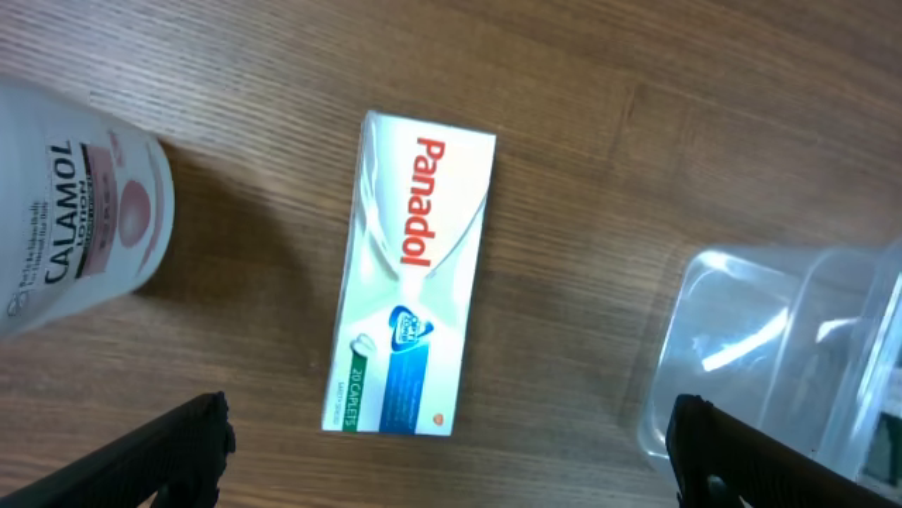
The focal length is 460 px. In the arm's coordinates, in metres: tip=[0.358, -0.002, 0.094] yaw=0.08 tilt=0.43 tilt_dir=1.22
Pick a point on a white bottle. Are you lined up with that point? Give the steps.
White bottle: at (86, 177)
Spot straight below the gripper: (410, 330)
Gap right in the image ≈ -0.087 m
Gap up in the image ≈ 0.051 m
Image right, in the arm's axes = (cos(yaw), sin(yaw)) = (cos(0.08), sin(0.08)) = (0.997, 0.080)
Image up, in the arm's axes = (-sin(yaw), cos(yaw)) = (-0.080, 0.997)
Move = gap right × image right + gap up × image up = -0.087 × (0.997, 0.080) + 0.051 × (-0.080, 0.997) = (-0.091, 0.044) m
New position = tip + move = (0.358, -0.002) + (-0.091, 0.044) = (0.267, 0.042) m
Distance to move = √((-0.091)² + 0.044²) = 0.101 m
Lined up (within 0.02 m)? 0.101 ≥ 0.02, so no
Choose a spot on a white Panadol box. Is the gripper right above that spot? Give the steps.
White Panadol box: at (424, 167)
Spot straight below the gripper: (410, 330)
Gap right in the image ≈ 0.006 m
Gap up in the image ≈ 0.061 m
Image right, in the arm's axes = (cos(yaw), sin(yaw)) = (cos(0.08), sin(0.08)) = (0.997, 0.080)
Image up, in the arm's axes = (-sin(yaw), cos(yaw)) = (-0.080, 0.997)
Move = gap right × image right + gap up × image up = 0.006 × (0.997, 0.080) + 0.061 × (-0.080, 0.997) = (0.001, 0.061) m
New position = tip + move = (0.358, -0.002) + (0.001, 0.061) = (0.359, 0.059) m
Distance to move = √(0.001² + 0.061²) = 0.061 m
Lined up (within 0.02 m)? 0.061 ≥ 0.02, so no
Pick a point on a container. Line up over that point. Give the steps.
Container: at (784, 339)
Spot straight below the gripper: (410, 330)
Gap right in the image ≈ 0.203 m
Gap up in the image ≈ -0.020 m
Image right, in the arm's axes = (cos(yaw), sin(yaw)) = (cos(0.08), sin(0.08)) = (0.997, 0.080)
Image up, in the arm's axes = (-sin(yaw), cos(yaw)) = (-0.080, 0.997)
Move = gap right × image right + gap up × image up = 0.203 × (0.997, 0.080) + (-0.020) × (-0.080, 0.997) = (0.204, -0.004) m
New position = tip + move = (0.358, -0.002) + (0.204, -0.004) = (0.562, -0.006) m
Distance to move = √(0.204² + (-0.004)²) = 0.204 m
Already lined up (within 0.02 m)? 0.204 ≥ 0.02, so no
